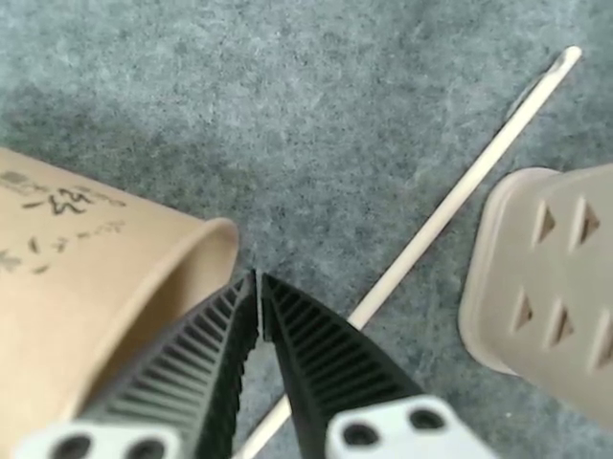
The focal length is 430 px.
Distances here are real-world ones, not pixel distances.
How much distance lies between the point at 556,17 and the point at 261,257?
0.137 metres

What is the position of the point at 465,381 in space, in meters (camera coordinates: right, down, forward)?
(0.059, 0.056, 0.162)

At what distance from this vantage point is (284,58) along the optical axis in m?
0.149

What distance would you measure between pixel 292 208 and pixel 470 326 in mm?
78

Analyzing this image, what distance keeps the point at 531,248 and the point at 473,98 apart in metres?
0.057

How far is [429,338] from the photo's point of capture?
0.160 meters

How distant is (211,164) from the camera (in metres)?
0.149

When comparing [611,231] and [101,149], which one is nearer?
[611,231]

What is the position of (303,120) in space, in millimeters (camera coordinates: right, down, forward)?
(-1, -39, 150)

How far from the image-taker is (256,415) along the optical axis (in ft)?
0.501

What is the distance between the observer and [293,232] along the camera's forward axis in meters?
0.152

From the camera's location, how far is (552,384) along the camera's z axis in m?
0.119

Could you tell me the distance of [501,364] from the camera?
160 millimetres

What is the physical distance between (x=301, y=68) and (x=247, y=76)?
0.061 feet

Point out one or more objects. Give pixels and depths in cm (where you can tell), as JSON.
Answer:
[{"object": "loose chopstick", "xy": [444, 210], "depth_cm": 15.5}, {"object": "paper cup", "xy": [92, 288]}]

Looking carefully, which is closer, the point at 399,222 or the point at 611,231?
the point at 611,231

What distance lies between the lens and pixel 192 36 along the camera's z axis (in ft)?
0.480
